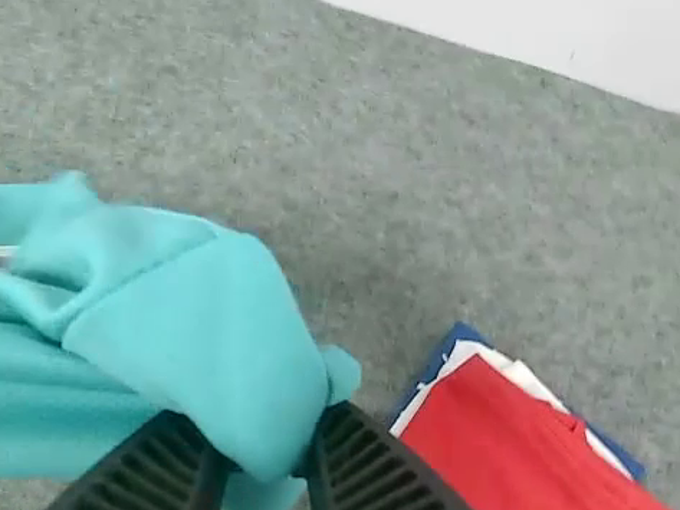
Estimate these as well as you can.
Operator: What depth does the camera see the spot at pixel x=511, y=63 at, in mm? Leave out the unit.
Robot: 532
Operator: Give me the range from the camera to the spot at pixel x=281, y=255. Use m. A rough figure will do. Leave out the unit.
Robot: 0.40
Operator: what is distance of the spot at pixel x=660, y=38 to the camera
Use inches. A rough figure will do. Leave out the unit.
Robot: 20
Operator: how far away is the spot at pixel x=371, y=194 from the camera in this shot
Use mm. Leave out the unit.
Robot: 439
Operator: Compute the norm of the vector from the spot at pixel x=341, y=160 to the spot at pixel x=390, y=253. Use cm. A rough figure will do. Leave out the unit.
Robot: 7
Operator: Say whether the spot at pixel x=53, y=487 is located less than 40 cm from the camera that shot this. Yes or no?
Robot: yes
